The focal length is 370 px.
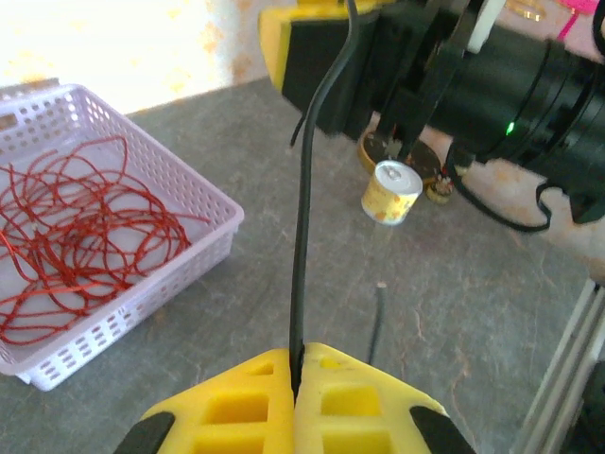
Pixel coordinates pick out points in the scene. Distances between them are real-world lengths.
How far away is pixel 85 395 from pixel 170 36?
532 millimetres

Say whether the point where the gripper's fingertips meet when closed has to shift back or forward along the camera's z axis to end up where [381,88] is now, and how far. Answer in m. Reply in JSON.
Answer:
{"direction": "forward", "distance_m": 0.080}

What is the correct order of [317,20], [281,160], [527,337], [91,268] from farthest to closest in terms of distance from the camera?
[281,160]
[527,337]
[91,268]
[317,20]

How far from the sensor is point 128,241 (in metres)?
0.46

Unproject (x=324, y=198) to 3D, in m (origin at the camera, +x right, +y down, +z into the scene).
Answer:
(0.042, -0.047, 0.584)

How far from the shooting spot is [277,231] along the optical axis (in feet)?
1.71

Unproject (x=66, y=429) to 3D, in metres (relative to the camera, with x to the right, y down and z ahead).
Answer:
(-0.203, 0.177, 0.323)

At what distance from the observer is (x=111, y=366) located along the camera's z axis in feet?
1.19

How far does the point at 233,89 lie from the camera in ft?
2.43

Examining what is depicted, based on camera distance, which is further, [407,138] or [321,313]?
[321,313]

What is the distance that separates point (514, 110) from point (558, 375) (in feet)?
1.44

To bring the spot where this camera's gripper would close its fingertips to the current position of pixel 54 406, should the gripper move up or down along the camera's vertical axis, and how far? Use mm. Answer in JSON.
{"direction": "down", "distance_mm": 126}

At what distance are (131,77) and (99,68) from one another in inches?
2.05

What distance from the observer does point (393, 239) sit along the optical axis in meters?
0.56

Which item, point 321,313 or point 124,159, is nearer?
point 321,313

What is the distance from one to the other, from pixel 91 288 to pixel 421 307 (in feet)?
1.31

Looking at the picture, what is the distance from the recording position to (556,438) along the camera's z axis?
0.41 meters

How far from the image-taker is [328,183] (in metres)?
0.61

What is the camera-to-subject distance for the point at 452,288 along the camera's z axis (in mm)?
518

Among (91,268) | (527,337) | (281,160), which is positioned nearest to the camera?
(91,268)

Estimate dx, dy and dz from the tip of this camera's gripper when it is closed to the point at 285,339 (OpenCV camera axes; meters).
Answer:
(-0.016, 0.091, 0.326)

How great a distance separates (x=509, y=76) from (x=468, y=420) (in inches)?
14.70

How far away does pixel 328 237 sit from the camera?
53.1 centimetres

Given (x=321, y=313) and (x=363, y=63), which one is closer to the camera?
(x=363, y=63)

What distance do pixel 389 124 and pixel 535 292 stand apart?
0.50m

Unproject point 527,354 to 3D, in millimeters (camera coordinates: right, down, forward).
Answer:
(292, 161, 470)

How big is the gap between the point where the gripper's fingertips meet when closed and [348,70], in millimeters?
128
